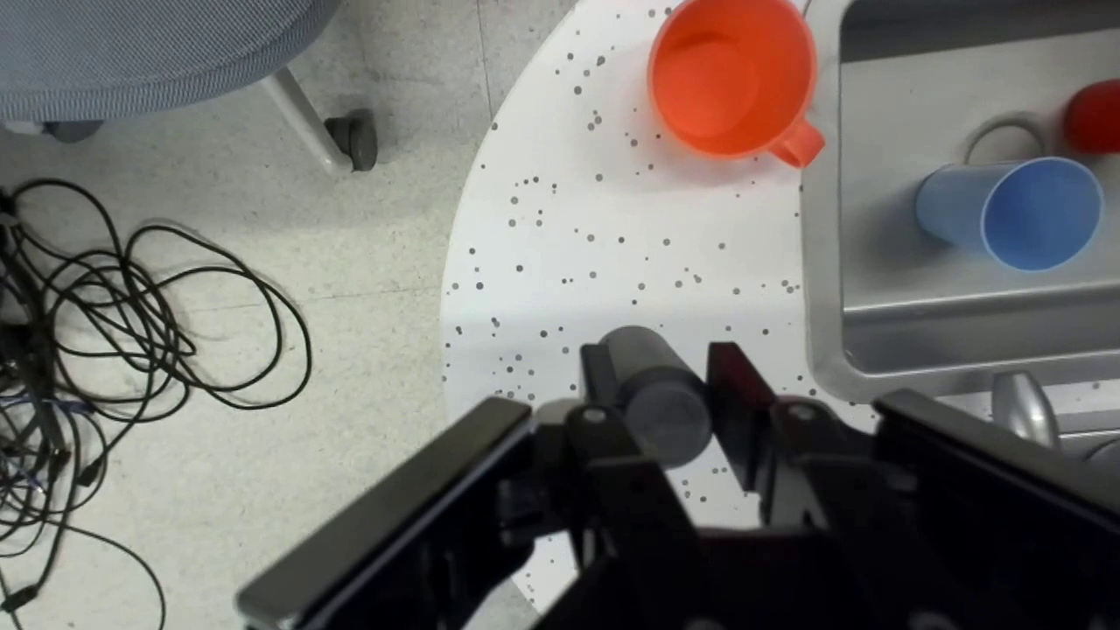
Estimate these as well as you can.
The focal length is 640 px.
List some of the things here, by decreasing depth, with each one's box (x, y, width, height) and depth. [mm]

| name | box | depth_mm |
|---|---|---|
| black cable | [0, 179, 312, 451] | 896 |
| gray office chair | [0, 0, 377, 172] | 351 |
| metal sink | [802, 0, 318, 402] | 313 |
| blue plastic cup | [916, 157, 188, 115] | 278 |
| metal faucet | [991, 371, 69, 79] | 264 |
| orange plastic cup | [648, 0, 176, 168] | 251 |

